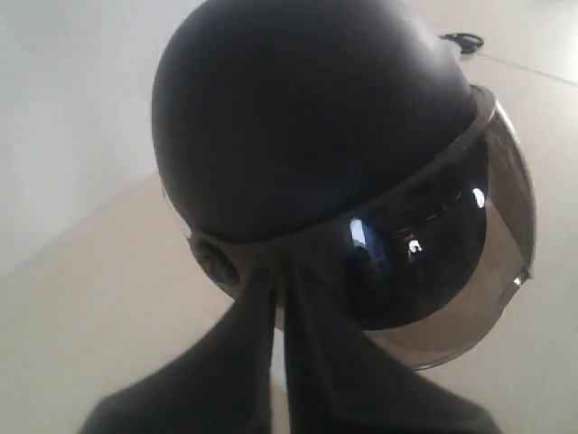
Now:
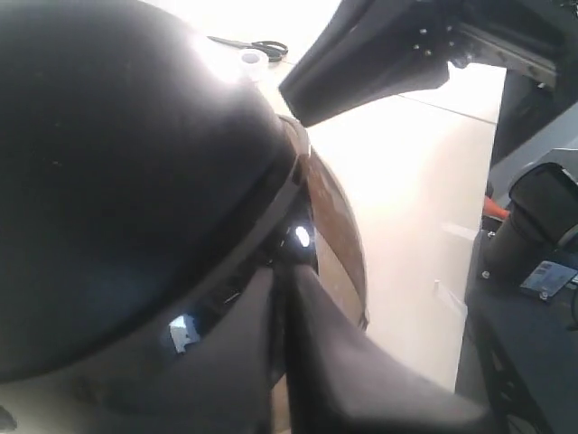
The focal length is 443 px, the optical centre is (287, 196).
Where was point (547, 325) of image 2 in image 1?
out of view
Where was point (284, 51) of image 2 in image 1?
[479, 43]
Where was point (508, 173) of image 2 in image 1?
out of view
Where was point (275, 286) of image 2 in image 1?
on the gripper
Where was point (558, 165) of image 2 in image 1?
out of view
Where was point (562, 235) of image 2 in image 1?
out of view
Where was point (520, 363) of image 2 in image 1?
out of view
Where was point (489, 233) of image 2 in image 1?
out of view
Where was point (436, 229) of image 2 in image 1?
out of view
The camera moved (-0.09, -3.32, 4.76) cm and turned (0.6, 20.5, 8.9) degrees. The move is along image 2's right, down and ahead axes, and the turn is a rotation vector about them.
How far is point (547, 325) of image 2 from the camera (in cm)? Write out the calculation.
Same point in image 1: out of view, so can't triangulate
Estimated depth ≈ 56.5 cm
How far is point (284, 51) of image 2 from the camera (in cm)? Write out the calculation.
Same point in image 1: (479, 43)
Lens distortion: small
Corrected for the turn = (479, 43) rotated by (-0.6, -20.5, -8.9) degrees = (287, 45)
Parallax in y = 45 - 51 = -6 px, too small to triangulate
Estimated depth ≈ 95.1 cm
